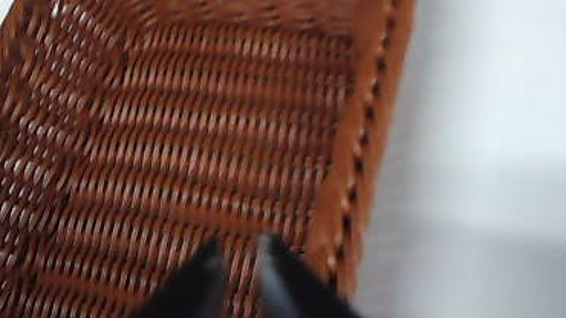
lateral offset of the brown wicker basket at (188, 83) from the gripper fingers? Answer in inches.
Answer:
1.1 left
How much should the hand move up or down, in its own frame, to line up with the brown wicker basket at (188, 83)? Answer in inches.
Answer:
1.6 down
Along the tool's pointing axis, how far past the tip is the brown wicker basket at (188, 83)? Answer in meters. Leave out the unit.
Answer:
0.243
